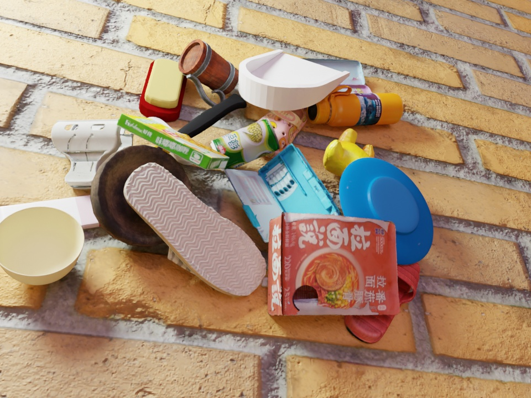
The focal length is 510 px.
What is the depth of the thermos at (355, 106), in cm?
119.4
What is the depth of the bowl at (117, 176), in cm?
82.1
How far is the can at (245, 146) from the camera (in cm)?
98.2
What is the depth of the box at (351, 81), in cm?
126.4
